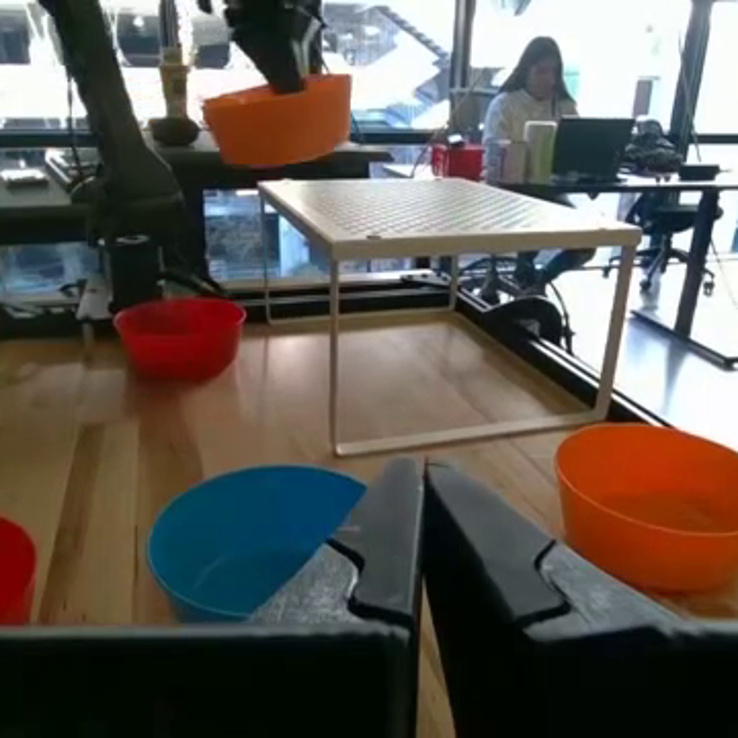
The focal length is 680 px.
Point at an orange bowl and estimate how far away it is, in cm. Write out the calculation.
Position in the image: (275, 130)
Opposite edges: (276, 96), (290, 162)
Apparent span = √((290 - 276)² + (162 - 96)²) = 67 px
Physical span ≈ 5.1 cm
Depth = focal length × physical span / apparent span = 680 × 5.1 / 67 = 51.8 cm
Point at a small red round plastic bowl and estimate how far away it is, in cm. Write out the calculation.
Position in the image: (189, 337)
Opposite edges: (121, 339), (238, 339)
Apparent span = 238 - 121 = 117 px
Physical span ≈ 10.2 cm
Depth = focal length × physical span / apparent span = 680 × 10.2 / 117 = 59.3 cm
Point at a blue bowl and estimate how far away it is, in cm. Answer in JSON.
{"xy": [249, 523], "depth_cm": 37.4}
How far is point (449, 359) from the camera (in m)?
0.659
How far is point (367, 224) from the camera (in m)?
0.474
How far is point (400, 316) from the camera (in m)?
0.782
